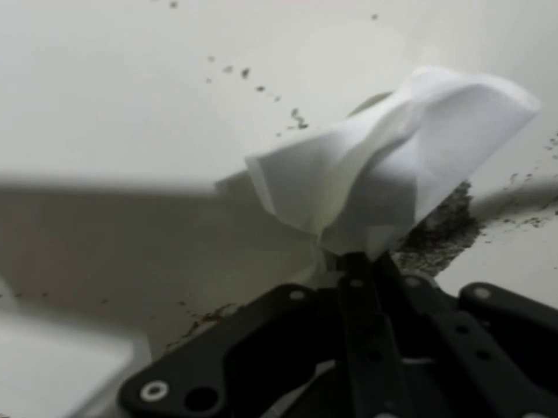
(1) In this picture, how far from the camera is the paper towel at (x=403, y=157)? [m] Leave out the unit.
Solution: 0.130
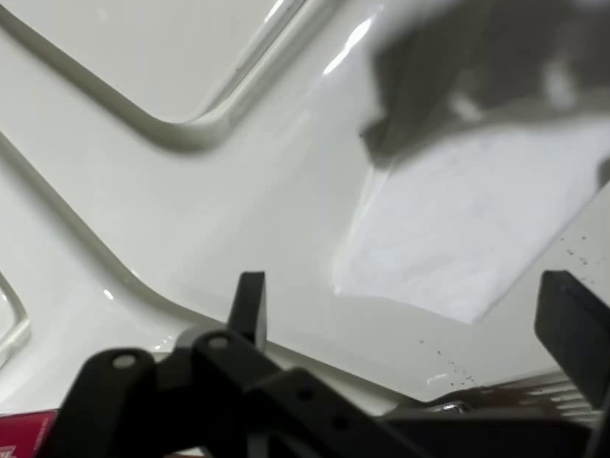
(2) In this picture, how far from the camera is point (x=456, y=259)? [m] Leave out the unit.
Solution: 0.249
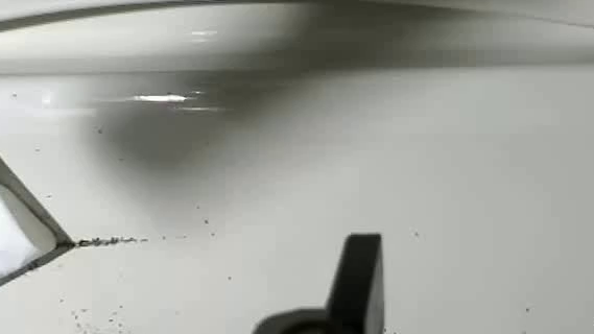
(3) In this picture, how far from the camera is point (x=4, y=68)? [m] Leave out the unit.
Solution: 0.381
